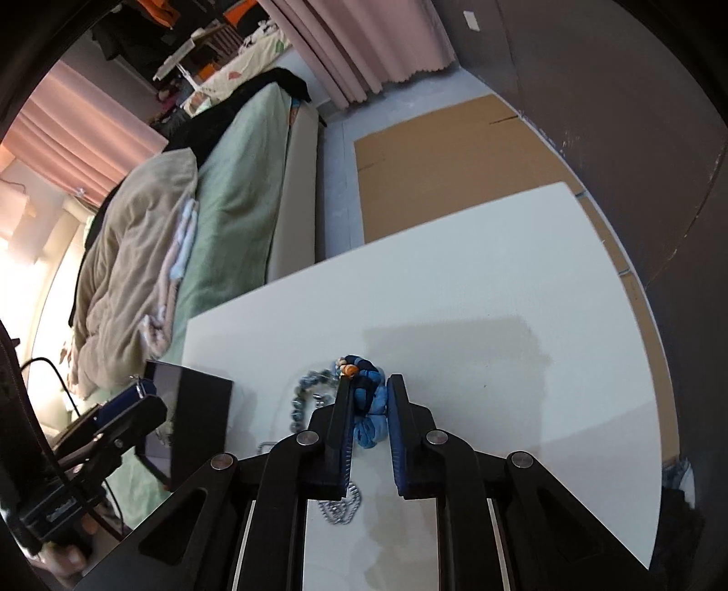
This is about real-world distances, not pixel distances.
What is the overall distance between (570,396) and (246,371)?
0.25 m

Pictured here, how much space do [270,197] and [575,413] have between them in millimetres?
697

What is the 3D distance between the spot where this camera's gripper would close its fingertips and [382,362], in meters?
0.05

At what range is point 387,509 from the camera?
0.468 ft

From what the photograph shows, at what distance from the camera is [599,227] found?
505mm

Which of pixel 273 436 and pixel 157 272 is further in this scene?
pixel 157 272

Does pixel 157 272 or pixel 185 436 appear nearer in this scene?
pixel 185 436

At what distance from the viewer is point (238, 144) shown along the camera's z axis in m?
0.57

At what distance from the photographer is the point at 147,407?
115 millimetres

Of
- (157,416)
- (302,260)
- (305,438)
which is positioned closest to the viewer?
(305,438)

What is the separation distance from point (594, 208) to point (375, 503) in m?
0.81

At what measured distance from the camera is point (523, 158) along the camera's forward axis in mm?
671

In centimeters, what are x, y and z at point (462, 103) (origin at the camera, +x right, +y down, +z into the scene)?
(39.6, -87.5, 88.2)

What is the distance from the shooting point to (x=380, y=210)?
0.85 m

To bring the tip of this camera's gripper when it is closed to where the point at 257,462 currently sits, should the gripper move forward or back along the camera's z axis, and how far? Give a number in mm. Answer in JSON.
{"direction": "back", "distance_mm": 58}

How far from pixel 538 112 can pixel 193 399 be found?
1.07 m

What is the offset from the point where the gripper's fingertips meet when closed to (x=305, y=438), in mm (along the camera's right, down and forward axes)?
(-20, 2, -51)

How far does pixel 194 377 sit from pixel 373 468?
0.16m

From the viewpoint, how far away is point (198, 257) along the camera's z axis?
1.342 ft

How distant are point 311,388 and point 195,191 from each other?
59.6cm

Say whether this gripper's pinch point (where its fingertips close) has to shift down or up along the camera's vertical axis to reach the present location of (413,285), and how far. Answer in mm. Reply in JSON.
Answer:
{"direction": "up", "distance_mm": 55}

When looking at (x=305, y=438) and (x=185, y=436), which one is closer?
(x=305, y=438)

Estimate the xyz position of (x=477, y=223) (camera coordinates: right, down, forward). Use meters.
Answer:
(0.078, -0.063, 0.182)

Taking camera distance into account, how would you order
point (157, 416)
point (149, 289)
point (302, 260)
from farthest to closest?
point (302, 260), point (149, 289), point (157, 416)

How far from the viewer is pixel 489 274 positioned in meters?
0.17

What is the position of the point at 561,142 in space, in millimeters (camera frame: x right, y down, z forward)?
(570, -502, 564)

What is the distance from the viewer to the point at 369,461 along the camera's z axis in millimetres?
161
